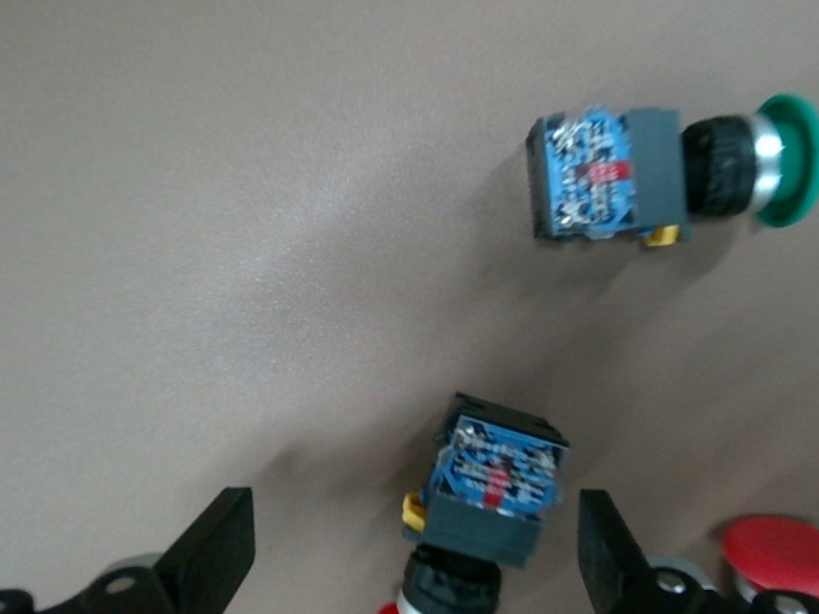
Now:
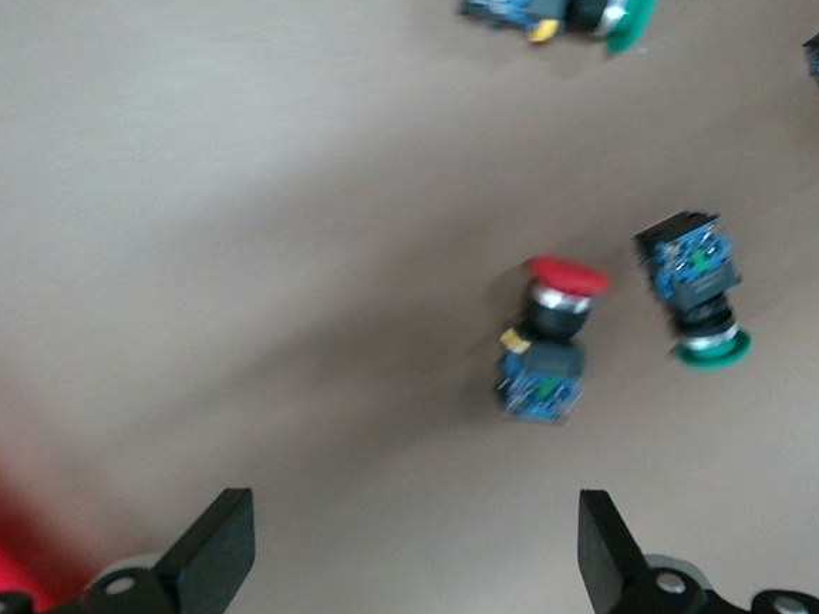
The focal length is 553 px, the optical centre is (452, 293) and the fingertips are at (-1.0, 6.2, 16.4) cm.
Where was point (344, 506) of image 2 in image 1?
out of view
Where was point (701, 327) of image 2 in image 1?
out of view
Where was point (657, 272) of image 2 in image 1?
out of view
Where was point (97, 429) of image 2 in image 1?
out of view
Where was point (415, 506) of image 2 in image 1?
out of view
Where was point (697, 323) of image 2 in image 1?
out of view
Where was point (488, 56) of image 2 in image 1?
[586, 274]
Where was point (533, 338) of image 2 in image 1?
out of view
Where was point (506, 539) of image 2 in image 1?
out of view
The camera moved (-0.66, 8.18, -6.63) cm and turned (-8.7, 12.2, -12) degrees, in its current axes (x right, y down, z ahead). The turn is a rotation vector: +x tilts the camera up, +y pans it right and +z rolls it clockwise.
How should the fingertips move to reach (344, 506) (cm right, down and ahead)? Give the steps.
In image 1: out of view, so can't triangulate
Estimated depth ≈ 29.4 cm
Right of the camera = (x - centre x) * depth / focal length = (344 - 452) * 29.4 / 553 = -5.7 cm
Down from the camera = (y - centre y) * depth / focal length = (506 - 293) * 29.4 / 553 = 11.3 cm
From the fingertips = (right, down, depth) - fingertips = (-5.7, 11.3, 29.4) - (-1.0, 6.2, 16.4) = (-4.7, 5.1, 13.0) cm
If I closed now, would that point be between the fingertips? no
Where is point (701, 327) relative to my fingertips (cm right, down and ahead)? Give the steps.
In image 1: out of view, so can't triangulate
Estimated depth ≈ 28.6 cm
Right of the camera = (x - centre x) * depth / focal length = (701 - 452) * 28.6 / 553 = 12.9 cm
Down from the camera = (y - centre y) * depth / focal length = (327 - 293) * 28.6 / 553 = 1.8 cm
From the fingertips = (right, down, depth) - fingertips = (12.9, 1.8, 28.6) - (-1.0, 6.2, 16.4) = (13.9, -4.4, 12.2) cm
If I closed now, would that point be between the fingertips? no
